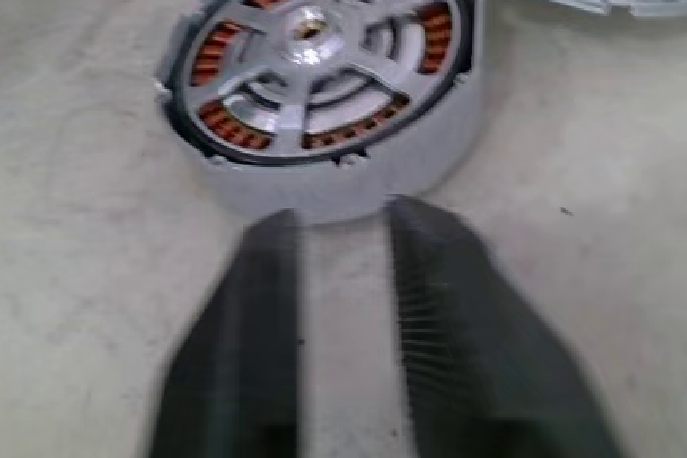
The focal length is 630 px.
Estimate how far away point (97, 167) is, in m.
0.192
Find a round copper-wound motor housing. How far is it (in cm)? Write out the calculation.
Location: (320, 77)
Endpoints: (182, 141), (483, 20)
Apparent span = √((483 - 182)² + (141 - 20)²) = 324 px
Real span ≈ 8.1 cm
Distance from the camera = focal length × real span / apparent span = 630 × 8.1 / 324 = 15.8 cm
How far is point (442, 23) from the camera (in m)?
0.160
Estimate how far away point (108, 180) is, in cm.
18.8
